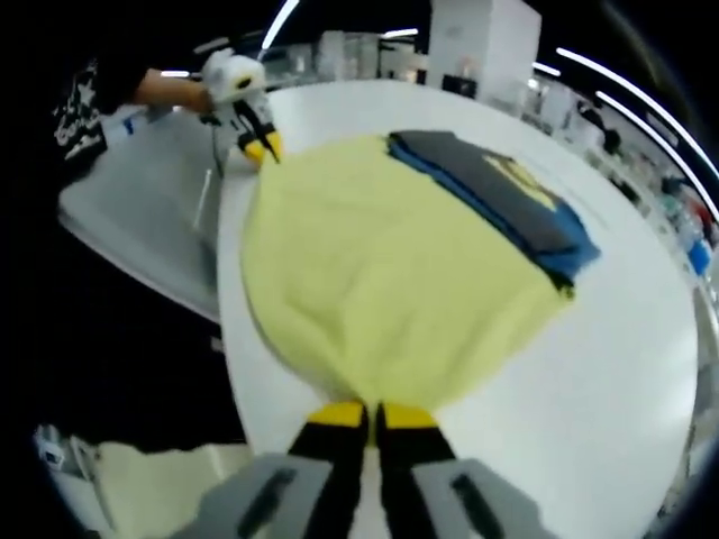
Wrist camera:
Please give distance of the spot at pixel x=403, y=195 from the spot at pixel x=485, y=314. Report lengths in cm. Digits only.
14.8
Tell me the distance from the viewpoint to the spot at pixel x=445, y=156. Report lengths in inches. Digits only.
11.5
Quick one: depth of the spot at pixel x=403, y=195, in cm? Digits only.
22.9
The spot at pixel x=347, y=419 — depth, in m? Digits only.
0.093
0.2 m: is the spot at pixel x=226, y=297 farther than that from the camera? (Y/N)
N
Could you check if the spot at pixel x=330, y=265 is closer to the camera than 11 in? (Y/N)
Y
